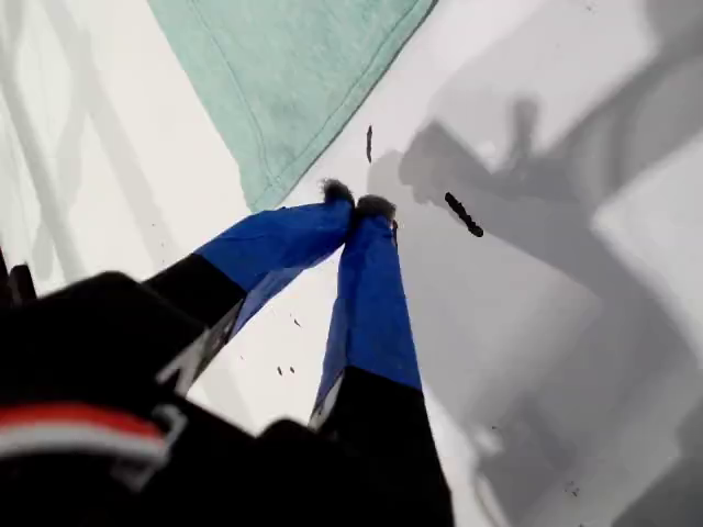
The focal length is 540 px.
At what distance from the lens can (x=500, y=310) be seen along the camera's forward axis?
178mm

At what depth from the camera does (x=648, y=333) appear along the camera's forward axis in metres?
0.15

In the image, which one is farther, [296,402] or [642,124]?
[296,402]

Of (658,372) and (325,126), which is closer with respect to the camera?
(658,372)

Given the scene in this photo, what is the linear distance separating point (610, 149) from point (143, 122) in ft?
0.84

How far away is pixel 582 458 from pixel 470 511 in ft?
0.18

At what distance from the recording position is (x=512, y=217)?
0.17 metres

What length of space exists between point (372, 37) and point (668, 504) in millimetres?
172

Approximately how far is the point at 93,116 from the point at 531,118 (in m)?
0.30

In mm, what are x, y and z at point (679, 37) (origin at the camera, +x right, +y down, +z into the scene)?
(79, -54, 130)

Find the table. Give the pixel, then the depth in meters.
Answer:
[527, 328], 0.173 meters

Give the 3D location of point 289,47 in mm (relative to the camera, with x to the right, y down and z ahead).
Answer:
(-24, -87, 217)

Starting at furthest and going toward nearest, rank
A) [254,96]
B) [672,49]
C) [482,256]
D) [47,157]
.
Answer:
1. [47,157]
2. [254,96]
3. [482,256]
4. [672,49]

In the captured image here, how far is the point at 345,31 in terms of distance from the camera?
196 mm

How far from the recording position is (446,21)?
17.0cm

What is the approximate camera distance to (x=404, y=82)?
18.5 cm

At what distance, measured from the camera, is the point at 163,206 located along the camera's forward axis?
1.042 feet

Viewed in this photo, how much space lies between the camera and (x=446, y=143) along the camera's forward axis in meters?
0.18
